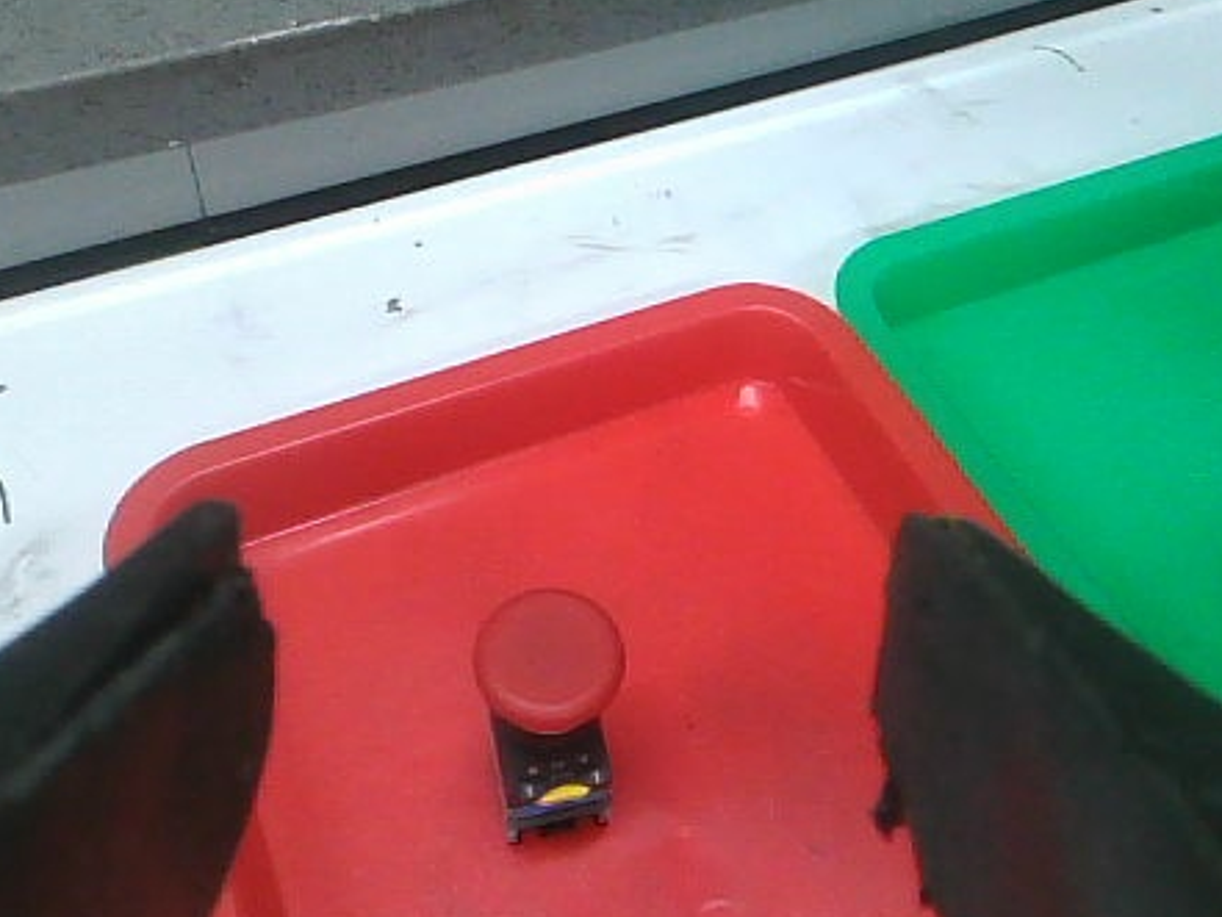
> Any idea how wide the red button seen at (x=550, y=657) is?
roughly 0.04 metres
